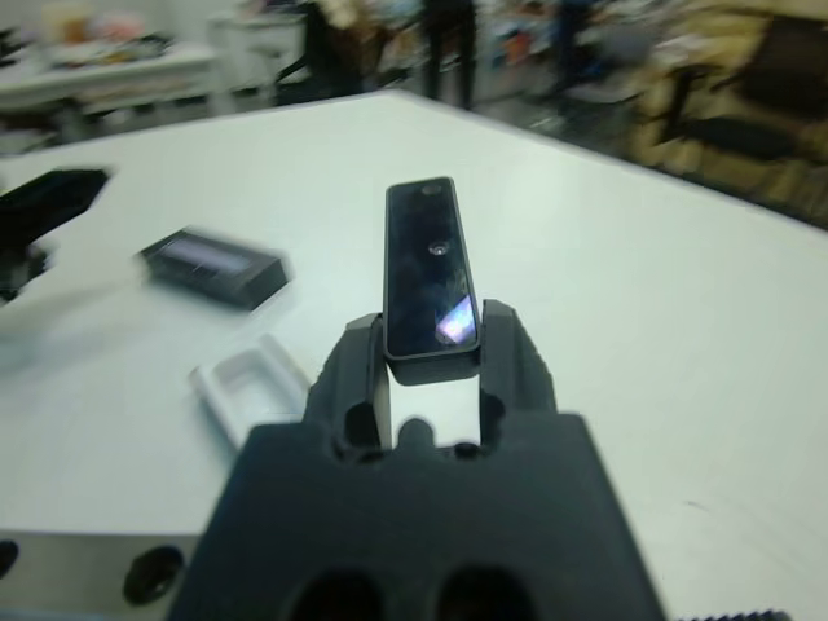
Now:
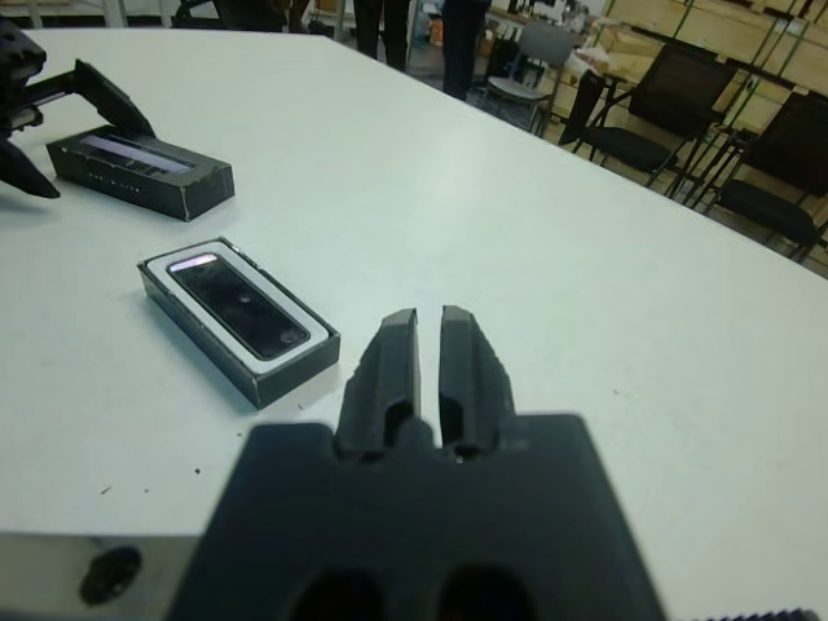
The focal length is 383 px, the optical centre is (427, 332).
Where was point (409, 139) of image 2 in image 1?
[463, 189]
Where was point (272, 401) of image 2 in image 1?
hidden
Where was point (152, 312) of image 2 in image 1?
[205, 411]
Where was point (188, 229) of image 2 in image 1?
[250, 319]
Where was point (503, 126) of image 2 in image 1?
[569, 153]
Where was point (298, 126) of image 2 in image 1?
[355, 194]
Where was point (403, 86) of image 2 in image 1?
[462, 129]
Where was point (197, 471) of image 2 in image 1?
hidden
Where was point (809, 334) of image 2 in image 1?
out of view
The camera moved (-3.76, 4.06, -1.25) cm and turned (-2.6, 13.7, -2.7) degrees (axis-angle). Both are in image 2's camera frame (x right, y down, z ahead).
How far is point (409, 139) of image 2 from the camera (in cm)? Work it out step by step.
Same point in image 1: (463, 189)
Lens distortion: small
With the camera's turn undone = (463, 189) rotated by (2.6, -13.7, 2.7) degrees = (378, 168)
Parallax in x = 378 - 409 = -31 px
Pixels from centre = 378 - 427 = -49 px
Depth = (focal length * move right - pixels from centre * move ahead) / parallax = (383 * (-3.76) - (-49) * (-1.25)) / (-31) = (-1440.08 - 61.25) / (-31) = -1501.33 / (-31) = 48.4 cm
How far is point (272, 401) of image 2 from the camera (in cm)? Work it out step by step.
Same point in image 1: hidden, so can't triangulate
Depth by eye ~ 18.1 cm
